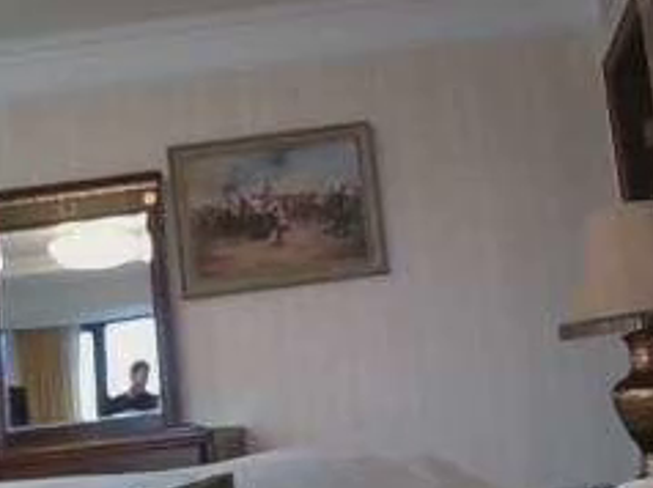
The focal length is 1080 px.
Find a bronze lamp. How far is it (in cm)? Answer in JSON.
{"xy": [646, 283], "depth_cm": 264.9}
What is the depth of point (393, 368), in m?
4.037
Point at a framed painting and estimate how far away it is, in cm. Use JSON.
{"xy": [278, 206], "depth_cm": 412.9}
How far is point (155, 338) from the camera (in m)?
4.054
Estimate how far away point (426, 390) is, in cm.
402.3
